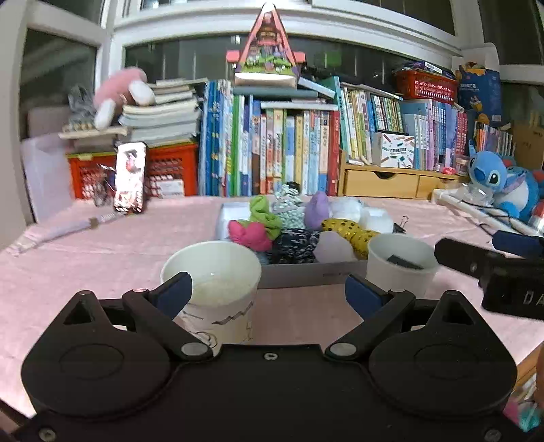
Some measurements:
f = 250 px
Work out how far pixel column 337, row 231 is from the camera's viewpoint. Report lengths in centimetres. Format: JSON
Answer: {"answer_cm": 34.9}
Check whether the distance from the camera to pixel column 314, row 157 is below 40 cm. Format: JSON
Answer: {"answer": false}
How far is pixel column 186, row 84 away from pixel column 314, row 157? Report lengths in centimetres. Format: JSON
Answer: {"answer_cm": 38.4}
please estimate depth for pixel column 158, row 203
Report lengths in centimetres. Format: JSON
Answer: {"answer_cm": 56.6}
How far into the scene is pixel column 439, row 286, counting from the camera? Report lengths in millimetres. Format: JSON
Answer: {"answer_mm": 290}
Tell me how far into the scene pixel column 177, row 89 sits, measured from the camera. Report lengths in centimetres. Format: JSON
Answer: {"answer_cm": 53.9}
